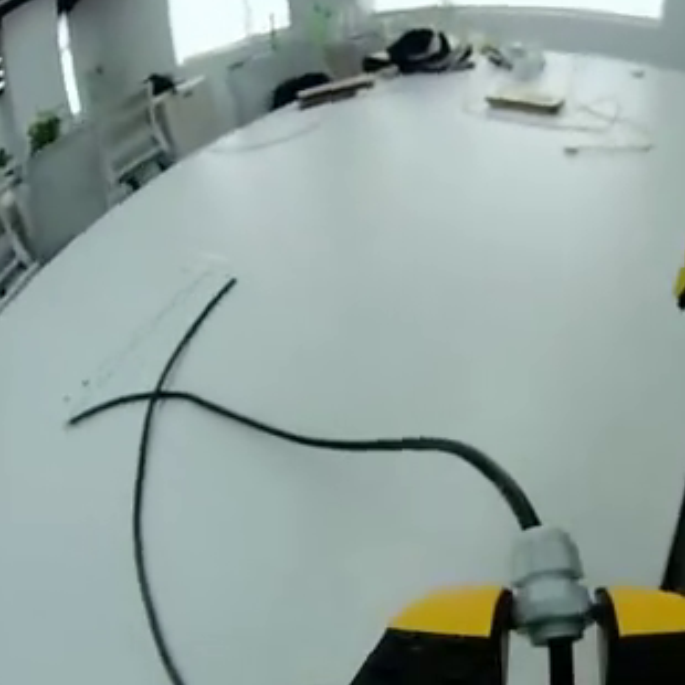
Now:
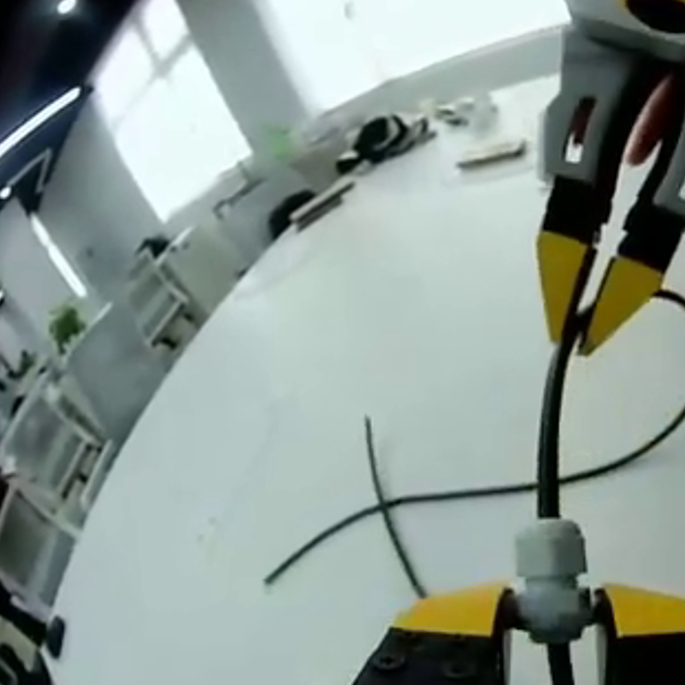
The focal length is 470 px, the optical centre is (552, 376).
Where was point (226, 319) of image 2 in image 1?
[192, 170]
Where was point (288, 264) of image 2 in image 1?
[276, 136]
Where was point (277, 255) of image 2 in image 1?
[269, 125]
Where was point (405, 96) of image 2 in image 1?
[459, 23]
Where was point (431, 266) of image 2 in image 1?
[425, 182]
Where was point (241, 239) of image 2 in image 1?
[242, 102]
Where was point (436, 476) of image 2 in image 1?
[349, 412]
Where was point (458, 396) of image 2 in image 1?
[406, 327]
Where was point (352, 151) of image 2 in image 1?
[384, 52]
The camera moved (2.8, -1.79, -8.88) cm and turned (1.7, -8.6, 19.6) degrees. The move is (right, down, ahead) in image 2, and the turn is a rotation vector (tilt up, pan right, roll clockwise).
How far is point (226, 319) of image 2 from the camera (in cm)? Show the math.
In image 1: (192, 170)
Lens distortion: too large to triangulate
Depth by eye ≈ 92.4 cm
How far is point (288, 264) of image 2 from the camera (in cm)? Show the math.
In image 1: (276, 136)
Lens distortion: too large to triangulate
Depth by eye ≈ 100.2 cm
